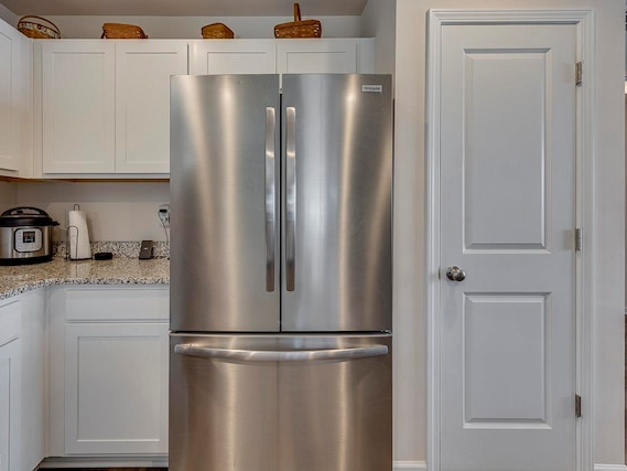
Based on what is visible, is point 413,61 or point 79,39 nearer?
point 413,61

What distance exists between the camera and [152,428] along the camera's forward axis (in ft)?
6.13

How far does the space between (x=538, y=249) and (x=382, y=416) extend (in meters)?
0.99

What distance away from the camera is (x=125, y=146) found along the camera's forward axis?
2221 mm

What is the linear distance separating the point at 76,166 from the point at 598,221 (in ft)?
8.57

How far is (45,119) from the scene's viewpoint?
219 centimetres

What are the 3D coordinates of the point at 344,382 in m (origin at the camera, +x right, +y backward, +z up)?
(0.12, -1.64, -0.59)

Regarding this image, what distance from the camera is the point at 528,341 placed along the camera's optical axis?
183cm

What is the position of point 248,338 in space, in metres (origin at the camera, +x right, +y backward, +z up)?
(-0.26, -1.62, -0.41)

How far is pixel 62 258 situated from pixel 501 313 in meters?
2.43

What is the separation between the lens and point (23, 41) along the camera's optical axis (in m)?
2.12

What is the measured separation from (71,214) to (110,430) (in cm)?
123

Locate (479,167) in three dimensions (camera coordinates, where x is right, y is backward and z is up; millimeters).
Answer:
(731, -1820, 301)

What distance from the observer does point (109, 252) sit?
8.27 ft

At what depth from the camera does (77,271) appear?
6.52 feet

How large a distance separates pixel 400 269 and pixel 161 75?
165 centimetres

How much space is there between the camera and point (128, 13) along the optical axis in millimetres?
2499

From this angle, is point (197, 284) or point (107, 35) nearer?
point (197, 284)

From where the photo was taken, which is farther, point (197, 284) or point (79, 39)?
point (79, 39)

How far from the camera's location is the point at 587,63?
180 cm

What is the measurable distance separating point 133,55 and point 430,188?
5.69 feet
